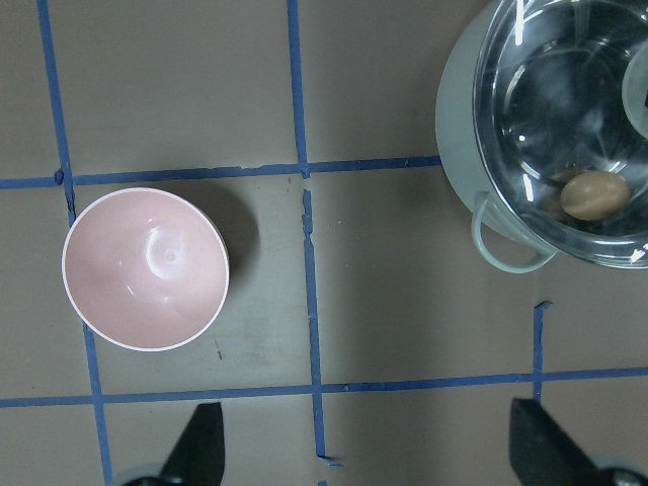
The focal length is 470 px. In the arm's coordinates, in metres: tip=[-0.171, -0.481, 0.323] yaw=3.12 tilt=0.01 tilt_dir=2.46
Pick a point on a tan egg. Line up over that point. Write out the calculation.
Tan egg: pixel (594, 194)
Going straight down, the gripper lands at: (338, 262)
Error right in the image: about 0.196 m
Error up in the image: about 0.067 m
Image right, in the arm's axes = (cos(yaw), sin(yaw)) = (cos(3.12), sin(3.12)) = (-1.000, 0.022)
Image up, in the arm's axes = (-sin(yaw), cos(yaw)) = (-0.022, -1.000)
Move = error right * image right + error up * image up = 0.196 * (-1.000, 0.022) + 0.067 * (-0.022, -1.000) = (-0.197, -0.063) m
Goal = tip + move = (-0.171, -0.481) + (-0.197, -0.063) = (-0.368, -0.544) m
Length of the move = sqrt((-0.197)^2 + (-0.063)^2) = 0.207 m
Lined up already (within 0.02 m)? 0.207 >= 0.02, so no
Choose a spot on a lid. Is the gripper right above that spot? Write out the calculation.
Lid: pixel (561, 93)
Going straight down, the gripper lands at: (338, 262)
Error right in the image: about 0.200 m
Error up in the image: about 0.155 m
Image right, in the arm's axes = (cos(yaw), sin(yaw)) = (cos(3.12), sin(3.12)) = (-1.000, 0.022)
Image up, in the arm's axes = (-sin(yaw), cos(yaw)) = (-0.022, -1.000)
Move = error right * image right + error up * image up = 0.200 * (-1.000, 0.022) + 0.155 * (-0.022, -1.000) = (-0.203, -0.151) m
Goal = tip + move = (-0.171, -0.481) + (-0.203, -0.151) = (-0.374, -0.632) m
Length of the move = sqrt((-0.203)^2 + (-0.151)^2) = 0.253 m
Lined up (within 0.02 m)? 0.253 >= 0.02, so no
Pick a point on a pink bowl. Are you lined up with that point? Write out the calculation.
Pink bowl: pixel (145, 263)
Going straight down, the gripper lands at: (338, 262)
Error right in the image: about -0.196 m
Error up in the image: about 0.005 m
Image right, in the arm's axes = (cos(yaw), sin(yaw)) = (cos(3.12), sin(3.12)) = (-1.000, 0.022)
Image up, in the arm's axes = (-sin(yaw), cos(yaw)) = (-0.022, -1.000)
Move = error right * image right + error up * image up = -0.196 * (-1.000, 0.022) + 0.005 * (-0.022, -1.000) = (0.196, -0.009) m
Goal = tip + move = (-0.171, -0.481) + (0.196, -0.009) = (0.025, -0.490) m
Length of the move = sqrt(0.196^2 + (-0.009)^2) = 0.196 m
Lined up (within 0.02 m)? 0.196 >= 0.02, so no
